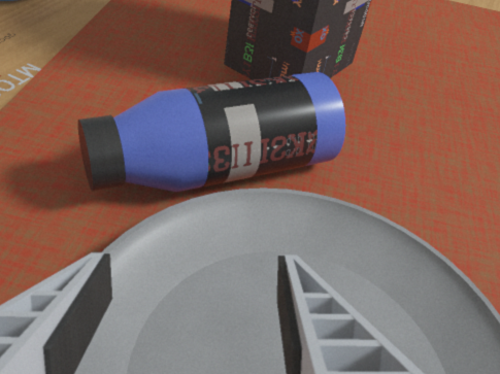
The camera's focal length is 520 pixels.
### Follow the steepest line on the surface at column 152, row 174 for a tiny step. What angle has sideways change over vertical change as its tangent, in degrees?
~3°

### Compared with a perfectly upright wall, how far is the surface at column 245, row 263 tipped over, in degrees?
~90°

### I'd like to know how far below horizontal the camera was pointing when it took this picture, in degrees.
~44°

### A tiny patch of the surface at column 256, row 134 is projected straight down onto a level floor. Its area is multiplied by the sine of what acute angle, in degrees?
~34°

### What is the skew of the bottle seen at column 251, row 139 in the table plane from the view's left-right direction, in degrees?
~24°

